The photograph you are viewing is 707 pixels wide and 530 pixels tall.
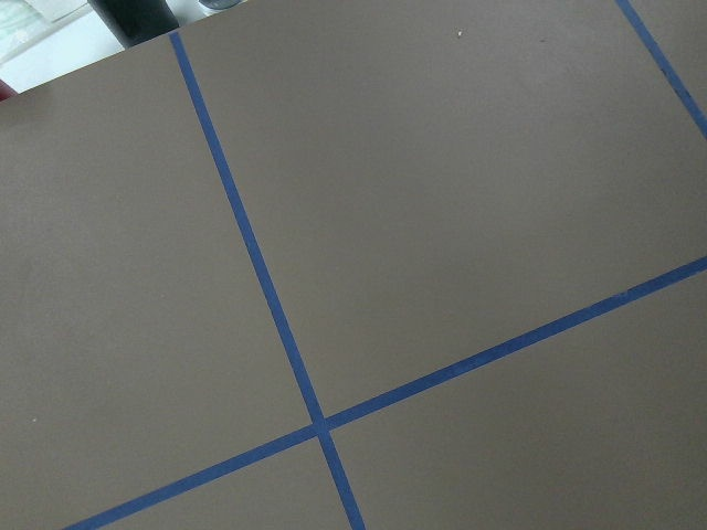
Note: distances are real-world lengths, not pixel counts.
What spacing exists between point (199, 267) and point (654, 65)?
0.443 meters

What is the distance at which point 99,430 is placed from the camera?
41.9 centimetres

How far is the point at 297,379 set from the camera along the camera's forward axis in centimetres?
41.7

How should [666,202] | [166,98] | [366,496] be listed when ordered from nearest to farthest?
[366,496]
[666,202]
[166,98]

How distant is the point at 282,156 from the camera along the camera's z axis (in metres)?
0.464

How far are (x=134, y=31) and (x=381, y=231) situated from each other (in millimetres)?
362

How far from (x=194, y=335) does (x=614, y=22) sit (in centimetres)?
47.1

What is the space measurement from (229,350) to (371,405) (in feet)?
0.413

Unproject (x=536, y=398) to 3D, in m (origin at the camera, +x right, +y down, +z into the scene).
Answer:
(0.142, 0.101, 0.400)

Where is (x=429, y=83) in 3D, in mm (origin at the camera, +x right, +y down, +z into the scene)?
(69, -169, 471)

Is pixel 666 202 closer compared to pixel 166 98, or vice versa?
pixel 666 202

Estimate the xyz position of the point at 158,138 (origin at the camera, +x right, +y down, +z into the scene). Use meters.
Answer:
(-0.182, -0.120, 0.478)

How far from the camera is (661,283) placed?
0.413m

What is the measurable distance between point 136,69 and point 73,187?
13.0cm

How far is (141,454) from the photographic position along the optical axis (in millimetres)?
412

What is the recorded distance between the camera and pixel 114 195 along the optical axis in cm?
46.7

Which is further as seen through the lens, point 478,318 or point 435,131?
point 435,131

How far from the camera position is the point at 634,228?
0.425 meters

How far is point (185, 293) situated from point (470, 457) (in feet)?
0.882

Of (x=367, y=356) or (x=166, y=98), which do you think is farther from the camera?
(x=166, y=98)

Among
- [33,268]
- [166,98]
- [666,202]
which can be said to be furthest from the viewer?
[166,98]

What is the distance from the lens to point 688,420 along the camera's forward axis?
15.28 inches

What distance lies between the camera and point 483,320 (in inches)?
16.41
